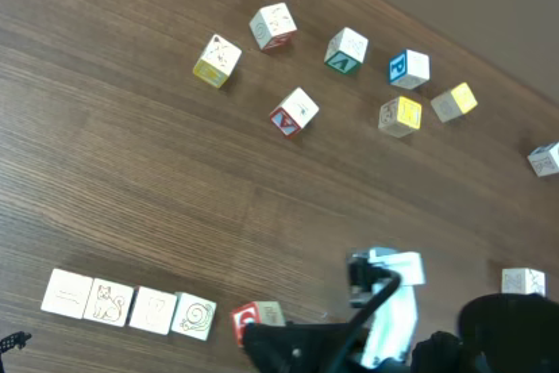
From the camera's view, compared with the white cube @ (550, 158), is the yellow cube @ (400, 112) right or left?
left
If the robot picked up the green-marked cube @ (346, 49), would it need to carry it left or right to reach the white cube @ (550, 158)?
right
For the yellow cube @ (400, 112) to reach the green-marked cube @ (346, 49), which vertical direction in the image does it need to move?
up
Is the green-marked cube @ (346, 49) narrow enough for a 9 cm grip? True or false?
true
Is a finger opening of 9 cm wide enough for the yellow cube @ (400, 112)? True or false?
true
